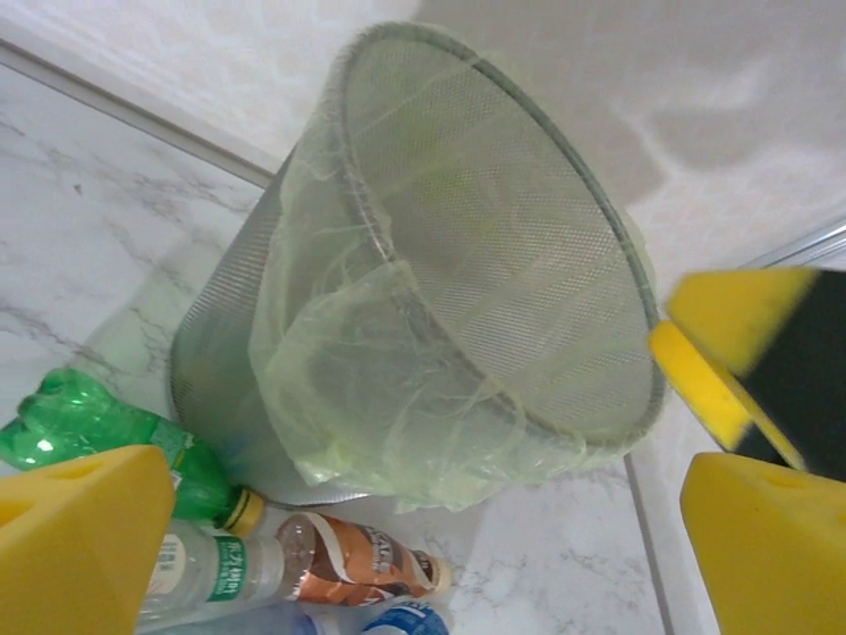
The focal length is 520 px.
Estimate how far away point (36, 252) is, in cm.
37.8
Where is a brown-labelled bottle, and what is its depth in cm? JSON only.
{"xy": [350, 562], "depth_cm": 36.9}
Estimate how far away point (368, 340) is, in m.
0.186
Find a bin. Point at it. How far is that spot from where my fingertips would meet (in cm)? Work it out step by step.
Where the fingertips would meet: pixel (426, 476), depth ≈ 9.5 cm
Bin: pixel (450, 265), depth ≈ 46.2 cm
Ahead = object depth - fingertip depth = 46.2 - 9.5 = 36.7 cm
Right of the fingertips ≈ 2.5 cm
Down from the fingertips ≈ -7.4 cm
Distance = √(ahead² + right² + down²) = √(36.7² + 2.5² + (-7.4)²) = 37.5 cm
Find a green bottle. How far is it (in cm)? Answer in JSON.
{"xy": [79, 417], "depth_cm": 30.1}
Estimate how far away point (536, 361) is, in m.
0.402
